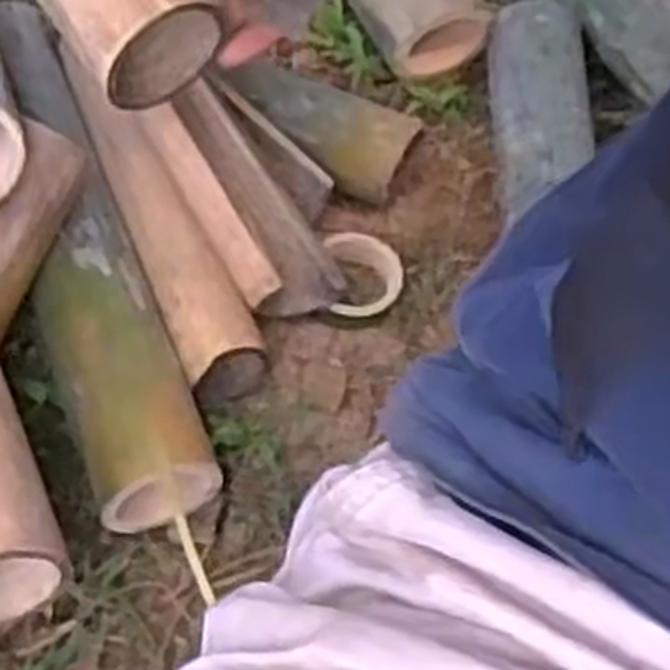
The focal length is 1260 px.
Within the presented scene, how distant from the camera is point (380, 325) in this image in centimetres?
79.9

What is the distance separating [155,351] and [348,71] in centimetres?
32.0

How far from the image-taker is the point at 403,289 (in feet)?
2.640

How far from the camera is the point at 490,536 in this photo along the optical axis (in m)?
0.407

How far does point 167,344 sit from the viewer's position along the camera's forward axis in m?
0.718

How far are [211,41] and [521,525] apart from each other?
0.365 metres

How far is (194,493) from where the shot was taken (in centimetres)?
68.5

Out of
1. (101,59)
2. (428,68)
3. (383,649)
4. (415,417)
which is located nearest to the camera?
(383,649)

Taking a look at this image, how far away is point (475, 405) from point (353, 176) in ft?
1.350

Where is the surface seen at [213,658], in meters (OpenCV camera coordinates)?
(-0.042, 0.109, 0.435)

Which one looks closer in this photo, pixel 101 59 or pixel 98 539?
pixel 101 59

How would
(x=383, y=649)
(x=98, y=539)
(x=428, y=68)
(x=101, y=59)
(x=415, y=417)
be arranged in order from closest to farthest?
(x=383, y=649)
(x=415, y=417)
(x=101, y=59)
(x=98, y=539)
(x=428, y=68)

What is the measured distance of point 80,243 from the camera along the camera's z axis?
28.97 inches

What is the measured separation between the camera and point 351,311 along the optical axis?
0.785m

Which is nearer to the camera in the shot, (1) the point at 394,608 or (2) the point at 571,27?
(1) the point at 394,608

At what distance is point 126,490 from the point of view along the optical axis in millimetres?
669

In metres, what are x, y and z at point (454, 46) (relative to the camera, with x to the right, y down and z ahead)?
(0.086, -0.209, 0.924)

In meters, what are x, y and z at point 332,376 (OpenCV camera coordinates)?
(-0.002, 0.025, 0.778)

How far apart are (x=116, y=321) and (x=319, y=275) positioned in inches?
5.03

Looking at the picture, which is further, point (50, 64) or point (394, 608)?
point (50, 64)

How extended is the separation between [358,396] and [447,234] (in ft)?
0.441

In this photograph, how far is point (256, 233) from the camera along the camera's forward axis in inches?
29.42

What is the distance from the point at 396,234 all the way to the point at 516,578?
0.458 meters
